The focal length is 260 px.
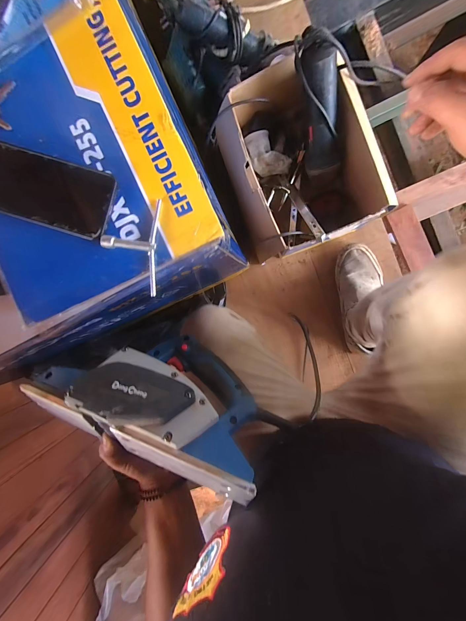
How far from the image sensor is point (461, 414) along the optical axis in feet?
0.936

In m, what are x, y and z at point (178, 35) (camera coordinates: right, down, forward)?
(-0.130, -0.650, 0.629)

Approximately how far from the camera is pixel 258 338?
496 millimetres

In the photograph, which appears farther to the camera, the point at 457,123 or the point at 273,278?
the point at 273,278

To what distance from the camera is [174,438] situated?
25.5 cm

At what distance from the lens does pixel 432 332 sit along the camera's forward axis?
280 mm

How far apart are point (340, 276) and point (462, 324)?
0.424 metres

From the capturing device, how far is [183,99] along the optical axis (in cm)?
66.7

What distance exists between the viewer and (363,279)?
0.652 meters

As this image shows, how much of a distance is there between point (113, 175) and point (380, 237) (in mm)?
639

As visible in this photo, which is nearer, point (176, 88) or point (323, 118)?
point (323, 118)

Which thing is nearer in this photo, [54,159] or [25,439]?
[54,159]

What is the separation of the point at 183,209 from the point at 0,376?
640 mm

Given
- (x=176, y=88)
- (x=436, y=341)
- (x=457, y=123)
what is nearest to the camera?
(x=457, y=123)

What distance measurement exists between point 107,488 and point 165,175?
0.849 metres

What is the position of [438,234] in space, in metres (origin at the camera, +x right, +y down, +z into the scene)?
(0.585, -0.216, 0.768)

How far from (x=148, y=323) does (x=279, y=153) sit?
54.3 centimetres

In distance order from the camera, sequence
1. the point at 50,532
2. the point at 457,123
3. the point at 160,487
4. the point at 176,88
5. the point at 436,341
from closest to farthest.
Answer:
the point at 457,123 < the point at 436,341 < the point at 160,487 < the point at 50,532 < the point at 176,88

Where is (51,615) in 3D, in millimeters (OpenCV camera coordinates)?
(-370, 621, 522)

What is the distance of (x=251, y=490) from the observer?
0.241 metres

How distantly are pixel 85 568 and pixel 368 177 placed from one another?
3.549ft

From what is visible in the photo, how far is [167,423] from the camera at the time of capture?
0.258 meters

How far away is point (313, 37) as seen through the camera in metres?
0.456
